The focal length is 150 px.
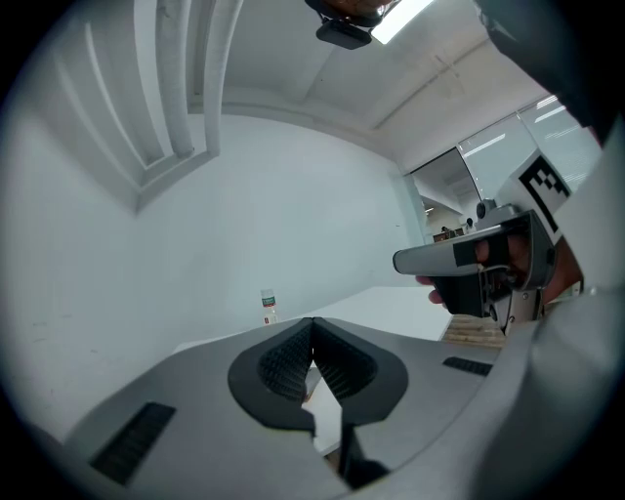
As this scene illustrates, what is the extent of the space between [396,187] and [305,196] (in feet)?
4.625

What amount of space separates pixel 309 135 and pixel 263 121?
1.414ft

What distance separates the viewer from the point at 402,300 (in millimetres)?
611

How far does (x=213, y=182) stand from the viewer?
754mm

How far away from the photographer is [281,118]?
118.8 cm

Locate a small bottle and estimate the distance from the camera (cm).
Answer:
(268, 307), 42.3 cm

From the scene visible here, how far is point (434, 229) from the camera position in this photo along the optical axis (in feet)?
14.040

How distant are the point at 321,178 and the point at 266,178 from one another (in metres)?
0.455

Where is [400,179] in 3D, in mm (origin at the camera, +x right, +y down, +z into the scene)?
(1283, -1003, 1827)

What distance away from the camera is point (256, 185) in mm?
875

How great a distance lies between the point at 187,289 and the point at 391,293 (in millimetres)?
1098

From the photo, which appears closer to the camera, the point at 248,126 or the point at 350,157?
the point at 248,126

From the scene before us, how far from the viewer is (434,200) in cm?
277.9

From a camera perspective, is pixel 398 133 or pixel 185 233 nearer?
pixel 185 233

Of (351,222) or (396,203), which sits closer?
(351,222)

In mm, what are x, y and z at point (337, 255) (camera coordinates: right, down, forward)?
(184, 51, 1056)

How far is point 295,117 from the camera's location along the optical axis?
4.285 ft

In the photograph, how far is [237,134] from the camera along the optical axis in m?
0.867
